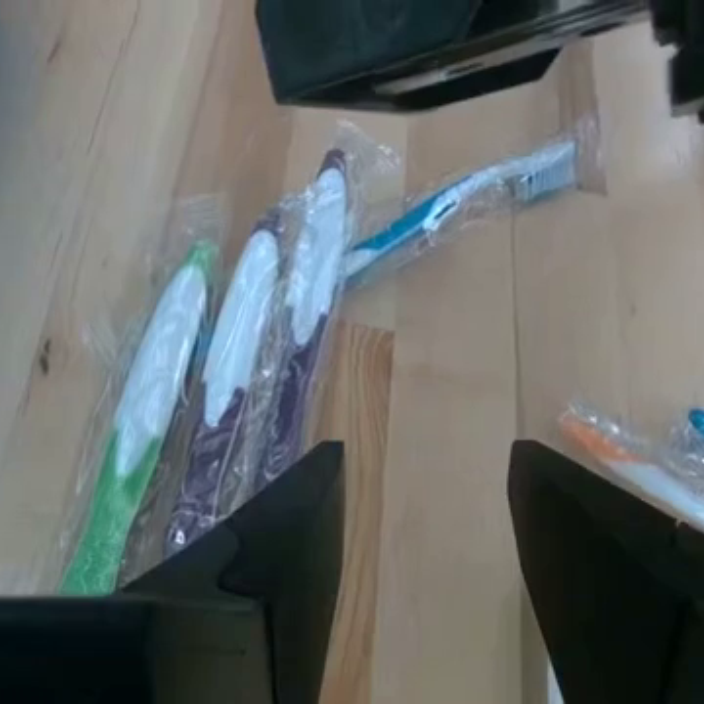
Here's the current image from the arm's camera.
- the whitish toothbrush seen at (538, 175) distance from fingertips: 7 inches
